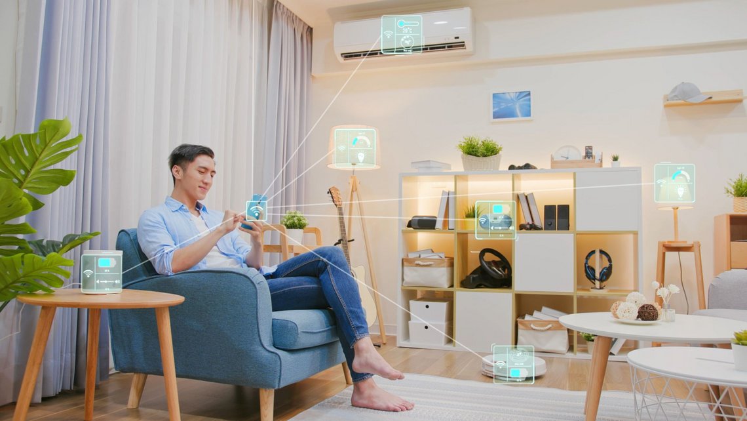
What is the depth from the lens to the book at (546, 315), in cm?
357.3
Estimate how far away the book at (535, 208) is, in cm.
368.9
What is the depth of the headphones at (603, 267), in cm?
358.0
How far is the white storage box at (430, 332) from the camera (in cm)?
376.0
